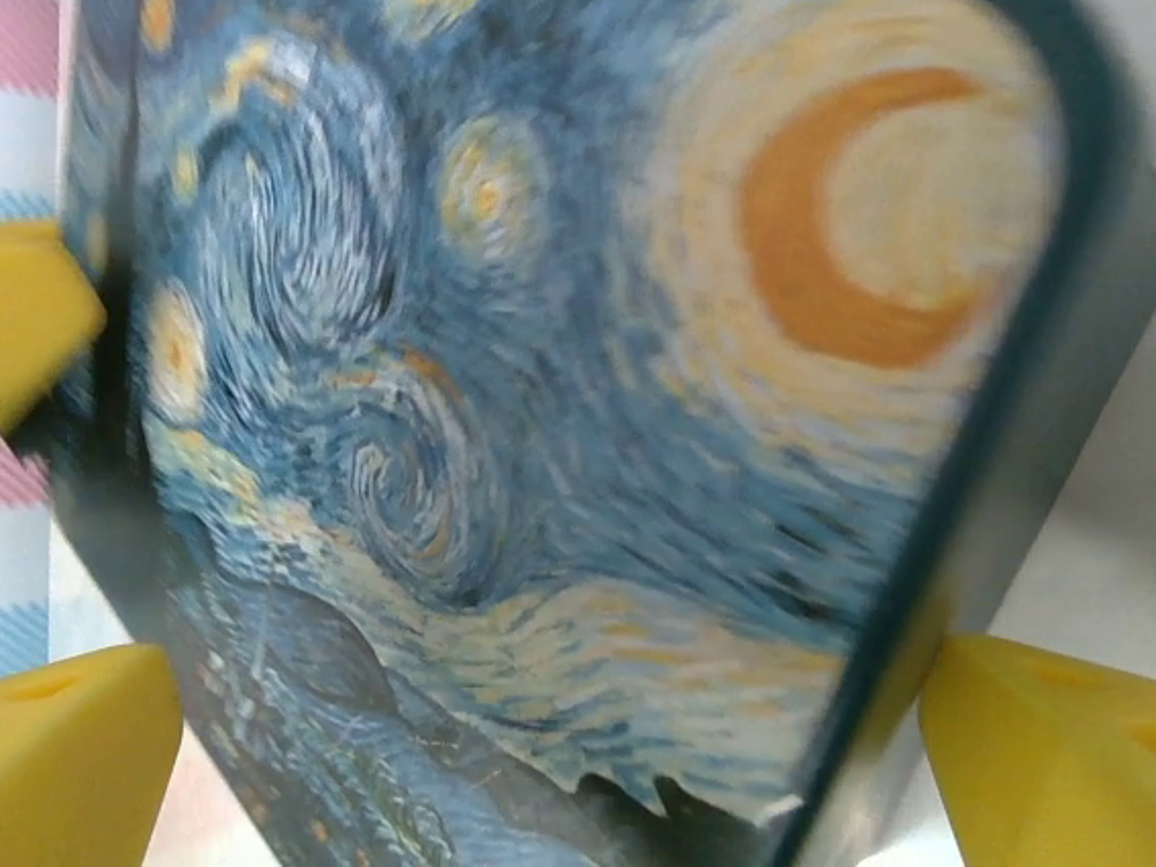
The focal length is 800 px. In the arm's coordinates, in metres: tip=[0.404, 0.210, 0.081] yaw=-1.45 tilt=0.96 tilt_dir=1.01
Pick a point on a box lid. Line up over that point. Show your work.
Box lid: at (561, 296)
Going straight down, the gripper lands at: (543, 682)
Error right in the picture: about 0.018 m
Error up in the picture: about 0.041 m
Picture right, in the arm's axes = (cos(yaw), sin(yaw)) = (cos(-1.45), sin(-1.45)) = (0.121, -0.993)
Picture up, in the arm's axes = (-sin(yaw), cos(yaw)) = (0.993, 0.121)
Move = error right * picture right + error up * picture up = 0.018 * (0.121, -0.993) + 0.041 * (0.993, 0.121) = (0.043, -0.013) m
New position = tip + move = (0.404, 0.210) + (0.043, -0.013) = (0.447, 0.197) m
Distance to move = sqrt(0.043^2 + (-0.013)^2) = 0.045 m
Already lined up (within 0.02 m)? 0.045 >= 0.02, so no
